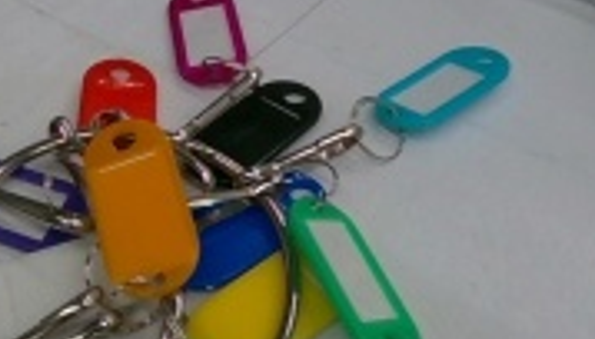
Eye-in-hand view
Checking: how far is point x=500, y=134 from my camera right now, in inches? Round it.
Approximately 8 in.
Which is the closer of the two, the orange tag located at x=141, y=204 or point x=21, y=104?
The orange tag located at x=141, y=204, by the look of it.
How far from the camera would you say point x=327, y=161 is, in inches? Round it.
8 in.
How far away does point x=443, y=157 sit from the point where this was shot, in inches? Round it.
Roughly 8 in.
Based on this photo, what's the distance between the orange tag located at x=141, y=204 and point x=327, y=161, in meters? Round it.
Looks like 0.06 m.
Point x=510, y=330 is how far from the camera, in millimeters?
I'd say 172 mm.
